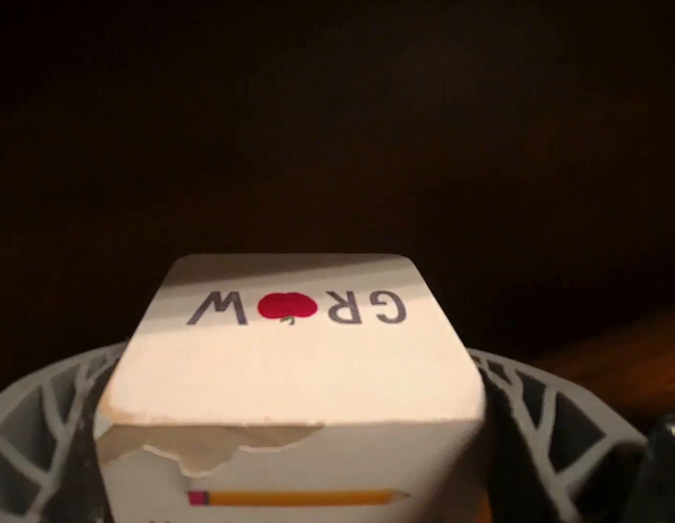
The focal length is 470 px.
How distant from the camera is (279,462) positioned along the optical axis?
8.4 cm

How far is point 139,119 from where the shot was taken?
273 millimetres

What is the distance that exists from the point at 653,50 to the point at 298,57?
0.282 metres

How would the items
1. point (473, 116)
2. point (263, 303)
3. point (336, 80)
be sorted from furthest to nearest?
point (473, 116)
point (336, 80)
point (263, 303)

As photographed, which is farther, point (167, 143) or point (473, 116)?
point (473, 116)

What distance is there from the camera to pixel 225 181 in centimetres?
29.7

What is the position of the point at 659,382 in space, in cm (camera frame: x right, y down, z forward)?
(20.4, 7.8, 28.8)

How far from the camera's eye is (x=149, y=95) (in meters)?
0.270

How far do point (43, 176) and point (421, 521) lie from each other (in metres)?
0.286

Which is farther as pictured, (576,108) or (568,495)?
(576,108)

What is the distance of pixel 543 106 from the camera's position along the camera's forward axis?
13.06 inches

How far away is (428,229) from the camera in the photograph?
1.118 ft

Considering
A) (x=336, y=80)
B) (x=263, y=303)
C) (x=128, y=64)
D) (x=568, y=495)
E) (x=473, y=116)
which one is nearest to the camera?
(x=568, y=495)

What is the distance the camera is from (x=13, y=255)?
28.0 centimetres

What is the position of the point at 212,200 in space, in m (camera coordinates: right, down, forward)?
(-0.080, -0.039, 0.299)

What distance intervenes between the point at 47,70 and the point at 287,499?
0.919 feet

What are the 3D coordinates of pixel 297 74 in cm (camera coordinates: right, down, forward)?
(-2.4, -11.8, 28.7)

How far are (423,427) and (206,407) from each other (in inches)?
1.52

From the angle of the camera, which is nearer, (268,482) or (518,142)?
(268,482)

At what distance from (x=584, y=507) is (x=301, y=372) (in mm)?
52

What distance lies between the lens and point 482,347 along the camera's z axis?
384mm

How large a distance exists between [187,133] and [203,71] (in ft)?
0.129

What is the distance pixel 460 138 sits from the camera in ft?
1.066
